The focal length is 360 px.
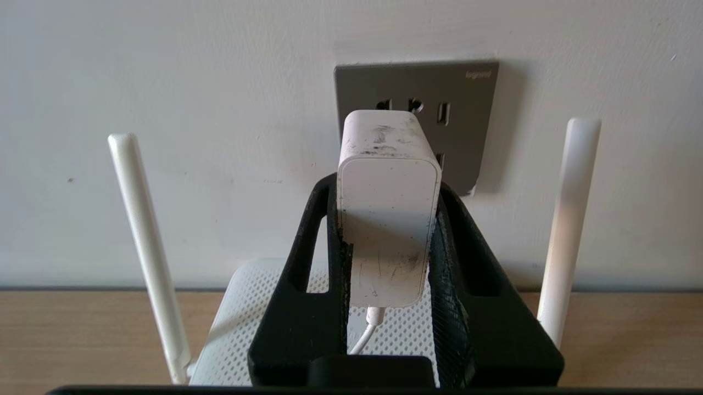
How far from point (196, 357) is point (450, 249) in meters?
0.23

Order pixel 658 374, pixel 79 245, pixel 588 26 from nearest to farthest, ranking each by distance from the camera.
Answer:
pixel 588 26
pixel 658 374
pixel 79 245

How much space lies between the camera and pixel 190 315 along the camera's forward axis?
289 millimetres

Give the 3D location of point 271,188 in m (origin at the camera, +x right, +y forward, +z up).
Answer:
(-0.056, 0.249, 0.009)

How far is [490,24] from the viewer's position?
0.611 ft

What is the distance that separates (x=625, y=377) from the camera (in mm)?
223

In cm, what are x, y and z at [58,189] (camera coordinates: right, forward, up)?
(-21.4, 25.9, 1.0)

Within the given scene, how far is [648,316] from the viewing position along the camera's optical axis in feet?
0.84

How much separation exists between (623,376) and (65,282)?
0.44m

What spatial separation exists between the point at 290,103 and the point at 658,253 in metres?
0.29

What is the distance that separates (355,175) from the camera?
0.332 feet

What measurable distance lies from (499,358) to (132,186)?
19.5 cm

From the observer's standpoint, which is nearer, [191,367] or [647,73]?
[647,73]

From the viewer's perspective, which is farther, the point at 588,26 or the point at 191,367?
the point at 191,367

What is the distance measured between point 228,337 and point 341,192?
188mm

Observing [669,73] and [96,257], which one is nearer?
[669,73]

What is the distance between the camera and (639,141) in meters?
0.22

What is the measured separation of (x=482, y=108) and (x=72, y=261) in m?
0.34

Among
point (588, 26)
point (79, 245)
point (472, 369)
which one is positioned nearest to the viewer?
point (472, 369)

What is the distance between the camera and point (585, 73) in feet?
0.65

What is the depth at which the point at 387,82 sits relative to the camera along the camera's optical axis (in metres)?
0.20

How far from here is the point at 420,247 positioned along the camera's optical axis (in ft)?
0.37

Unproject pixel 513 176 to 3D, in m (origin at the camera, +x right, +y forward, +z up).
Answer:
(0.106, 0.237, 0.017)
